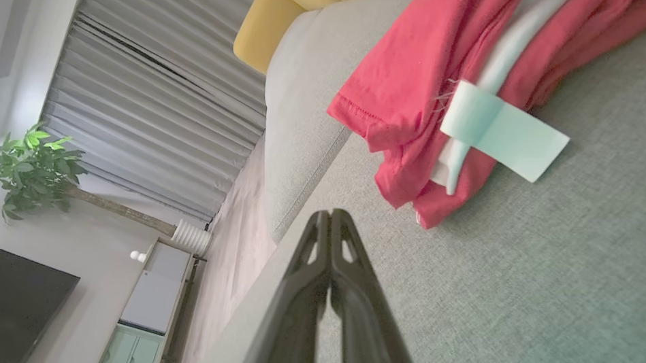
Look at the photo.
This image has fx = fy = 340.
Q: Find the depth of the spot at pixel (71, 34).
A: roughly 320.1 cm
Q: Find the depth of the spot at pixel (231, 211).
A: roughly 321.1 cm
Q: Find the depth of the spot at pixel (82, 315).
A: roughly 241.0 cm
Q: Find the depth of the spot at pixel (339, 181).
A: roughly 35.1 cm
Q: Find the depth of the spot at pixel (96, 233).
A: roughly 308.5 cm
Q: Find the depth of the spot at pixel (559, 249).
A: roughly 13.3 cm
